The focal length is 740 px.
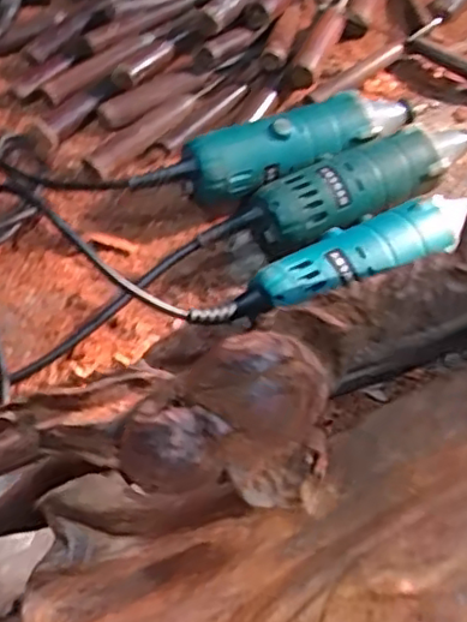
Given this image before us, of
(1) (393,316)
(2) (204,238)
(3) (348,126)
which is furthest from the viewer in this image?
(3) (348,126)

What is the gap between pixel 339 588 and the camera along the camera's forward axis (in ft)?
0.512

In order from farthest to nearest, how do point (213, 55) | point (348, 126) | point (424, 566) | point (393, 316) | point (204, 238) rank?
point (213, 55)
point (348, 126)
point (204, 238)
point (393, 316)
point (424, 566)

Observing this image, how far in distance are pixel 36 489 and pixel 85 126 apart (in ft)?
1.299

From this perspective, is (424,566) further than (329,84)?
No

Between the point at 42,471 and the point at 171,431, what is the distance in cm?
12.7

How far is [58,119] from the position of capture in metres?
0.580

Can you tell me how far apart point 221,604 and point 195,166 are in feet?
1.259

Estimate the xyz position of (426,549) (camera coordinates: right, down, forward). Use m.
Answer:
(0.040, 0.048, 0.152)

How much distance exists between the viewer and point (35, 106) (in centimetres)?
61.5

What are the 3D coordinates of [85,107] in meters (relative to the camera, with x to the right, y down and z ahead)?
(-0.120, -0.166, 0.593)

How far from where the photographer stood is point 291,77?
2.033 feet

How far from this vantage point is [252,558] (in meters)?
0.173

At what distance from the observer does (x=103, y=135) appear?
59.0cm

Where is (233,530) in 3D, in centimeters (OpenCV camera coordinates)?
(0.0, 5.3, 18.3)

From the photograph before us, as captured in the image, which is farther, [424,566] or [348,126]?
[348,126]

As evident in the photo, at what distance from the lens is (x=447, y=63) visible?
2.168ft

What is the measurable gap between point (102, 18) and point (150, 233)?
24.3cm

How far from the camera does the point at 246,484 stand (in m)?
0.179

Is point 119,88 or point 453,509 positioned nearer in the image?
point 453,509

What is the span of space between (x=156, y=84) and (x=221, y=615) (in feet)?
1.690

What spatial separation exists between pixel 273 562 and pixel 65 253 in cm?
38.8

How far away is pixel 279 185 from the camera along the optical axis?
50.4cm
